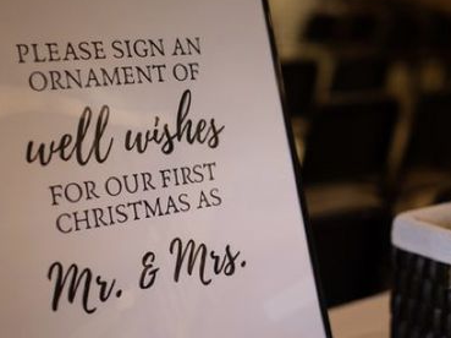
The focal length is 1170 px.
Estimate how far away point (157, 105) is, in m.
1.162
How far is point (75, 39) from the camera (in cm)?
112.3
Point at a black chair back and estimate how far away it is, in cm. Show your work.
Pixel: (350, 141)
Edge pixels: (303, 178), (396, 104)
Span in the image = √((396 − 303)² + (178 − 104)²) = 119 px
Real span ≈ 37.2 cm
Distance from the camera = focal length × real span ÷ span in the image = 1170 × 37.2 ÷ 119 = 365.7 cm
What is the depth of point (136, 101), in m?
1.153
